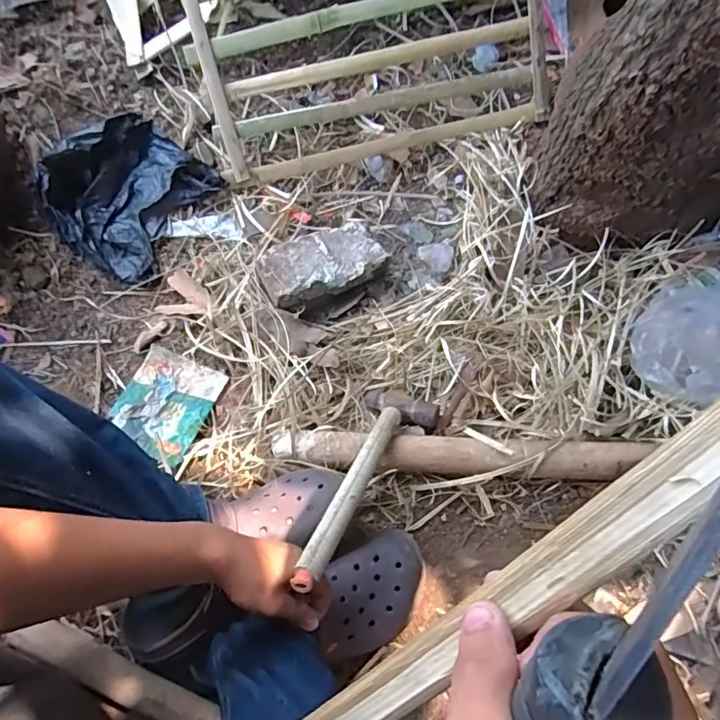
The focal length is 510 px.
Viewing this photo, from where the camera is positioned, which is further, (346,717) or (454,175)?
(454,175)

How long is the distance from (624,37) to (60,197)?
29.43 inches

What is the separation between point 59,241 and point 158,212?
0.144 metres

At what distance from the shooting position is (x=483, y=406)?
2.159ft

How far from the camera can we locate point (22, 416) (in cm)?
43.8

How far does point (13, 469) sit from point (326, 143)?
648 millimetres

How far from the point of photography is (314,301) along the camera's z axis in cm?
72.4

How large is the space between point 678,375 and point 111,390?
74.2cm

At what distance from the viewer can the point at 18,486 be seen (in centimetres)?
41.7

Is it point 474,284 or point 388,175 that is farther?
point 388,175

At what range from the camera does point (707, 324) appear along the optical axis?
637 millimetres

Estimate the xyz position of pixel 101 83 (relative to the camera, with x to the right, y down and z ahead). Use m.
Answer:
(-0.430, -0.461, 0.856)

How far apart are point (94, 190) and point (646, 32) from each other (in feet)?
2.316

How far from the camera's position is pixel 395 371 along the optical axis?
685mm

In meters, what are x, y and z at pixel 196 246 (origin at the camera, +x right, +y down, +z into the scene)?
(-0.239, -0.166, 0.752)

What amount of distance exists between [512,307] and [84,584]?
1.813 ft

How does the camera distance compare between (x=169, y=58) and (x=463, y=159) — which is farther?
(x=169, y=58)

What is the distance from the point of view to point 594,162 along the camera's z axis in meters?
0.620

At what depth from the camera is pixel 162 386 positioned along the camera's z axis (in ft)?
2.243

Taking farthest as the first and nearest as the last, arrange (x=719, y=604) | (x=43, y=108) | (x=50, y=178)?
(x=43, y=108)
(x=50, y=178)
(x=719, y=604)

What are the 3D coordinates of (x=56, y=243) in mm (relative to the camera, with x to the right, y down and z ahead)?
(-435, -166, 737)

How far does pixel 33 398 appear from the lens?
0.450 m

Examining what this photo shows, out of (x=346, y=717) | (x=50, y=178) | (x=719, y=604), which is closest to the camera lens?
(x=346, y=717)
